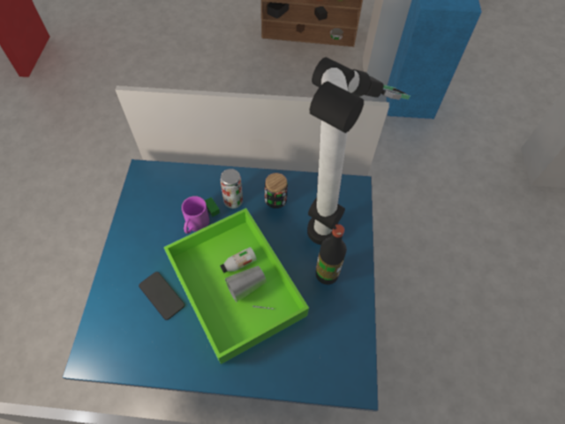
If I'm looking through this camera, how far away is the phone @ (161,296)? Answer in m. Roughly is fine. Number only.
Answer: 1.4
Tell me the distance from the viewpoint to the cup @ (245,283). Answer in m. Roughly is fine. Number only.
Answer: 1.4
need distance the cup @ (245,283) to the phone @ (161,296)
Answer in m. Roughly is fine. Number only.
Answer: 0.3
